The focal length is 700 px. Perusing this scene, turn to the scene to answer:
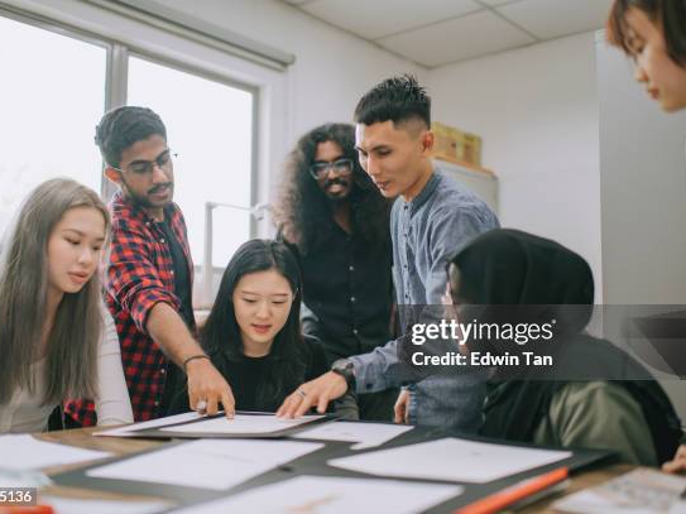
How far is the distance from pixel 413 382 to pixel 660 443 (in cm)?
45

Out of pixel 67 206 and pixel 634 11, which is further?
pixel 67 206

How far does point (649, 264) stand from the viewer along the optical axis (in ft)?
3.51

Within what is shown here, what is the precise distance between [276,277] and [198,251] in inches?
48.8

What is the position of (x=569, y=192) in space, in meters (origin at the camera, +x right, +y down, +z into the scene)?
(1.11, -0.32, 3.46)

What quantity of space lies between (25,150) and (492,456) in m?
2.12

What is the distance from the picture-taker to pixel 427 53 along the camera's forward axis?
3.75 meters

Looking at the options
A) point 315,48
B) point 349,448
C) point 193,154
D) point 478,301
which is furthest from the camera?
point 315,48

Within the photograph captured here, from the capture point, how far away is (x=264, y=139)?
3165 mm

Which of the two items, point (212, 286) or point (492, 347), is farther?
point (212, 286)

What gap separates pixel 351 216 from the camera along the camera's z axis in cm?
163

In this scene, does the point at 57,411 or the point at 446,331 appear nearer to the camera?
the point at 446,331

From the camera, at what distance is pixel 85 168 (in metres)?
2.26

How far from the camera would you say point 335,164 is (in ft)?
5.24

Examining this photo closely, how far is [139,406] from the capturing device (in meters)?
1.53

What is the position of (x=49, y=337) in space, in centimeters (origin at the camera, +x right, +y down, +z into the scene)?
(-55, 15, 131)

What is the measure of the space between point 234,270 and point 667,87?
0.97 meters

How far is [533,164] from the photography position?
3.66 metres

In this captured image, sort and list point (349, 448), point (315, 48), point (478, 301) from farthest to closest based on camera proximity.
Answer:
point (315, 48)
point (478, 301)
point (349, 448)

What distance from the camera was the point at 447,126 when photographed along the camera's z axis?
3.74 metres

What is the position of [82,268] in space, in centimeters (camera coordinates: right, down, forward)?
(-49, 2, 131)

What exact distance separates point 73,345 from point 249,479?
0.76m

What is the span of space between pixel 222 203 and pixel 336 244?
1.14 meters
